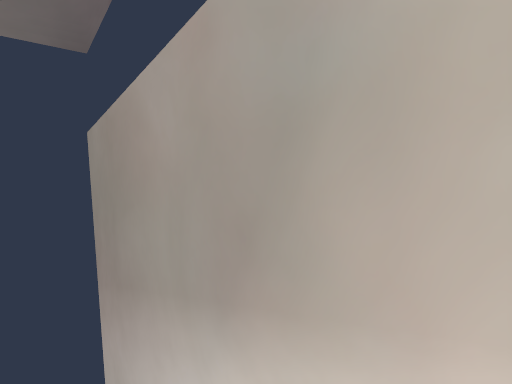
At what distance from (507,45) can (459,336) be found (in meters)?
0.182

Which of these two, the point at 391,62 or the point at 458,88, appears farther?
the point at 391,62

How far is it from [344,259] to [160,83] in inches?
18.12

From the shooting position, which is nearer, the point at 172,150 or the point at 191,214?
the point at 191,214

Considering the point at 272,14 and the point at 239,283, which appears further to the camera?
the point at 239,283

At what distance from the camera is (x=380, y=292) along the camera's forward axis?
24.5cm

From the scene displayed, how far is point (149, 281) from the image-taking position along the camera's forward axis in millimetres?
656

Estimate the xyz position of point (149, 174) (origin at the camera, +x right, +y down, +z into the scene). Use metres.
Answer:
(-0.216, -0.036, 0.624)

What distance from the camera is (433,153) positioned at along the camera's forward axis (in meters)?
0.209

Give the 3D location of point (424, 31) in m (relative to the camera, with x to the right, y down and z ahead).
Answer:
(0.115, -0.110, 0.210)

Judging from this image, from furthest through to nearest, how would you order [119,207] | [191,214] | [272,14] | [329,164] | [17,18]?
[17,18], [119,207], [191,214], [272,14], [329,164]

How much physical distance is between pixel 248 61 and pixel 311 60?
9.9 centimetres

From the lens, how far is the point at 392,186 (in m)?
0.233

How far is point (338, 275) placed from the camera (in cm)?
27.6

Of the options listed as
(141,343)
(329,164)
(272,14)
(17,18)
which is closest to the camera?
(329,164)

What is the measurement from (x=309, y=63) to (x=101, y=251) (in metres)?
0.941

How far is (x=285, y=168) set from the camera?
32.1 centimetres

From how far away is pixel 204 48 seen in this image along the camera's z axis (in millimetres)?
433

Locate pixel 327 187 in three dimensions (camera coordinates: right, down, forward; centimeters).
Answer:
(6.5, -0.4, 28.0)

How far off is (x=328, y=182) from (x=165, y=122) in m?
0.372

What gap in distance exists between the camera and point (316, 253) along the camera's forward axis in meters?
0.294

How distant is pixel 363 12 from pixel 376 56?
0.128ft

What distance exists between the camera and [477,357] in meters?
0.196
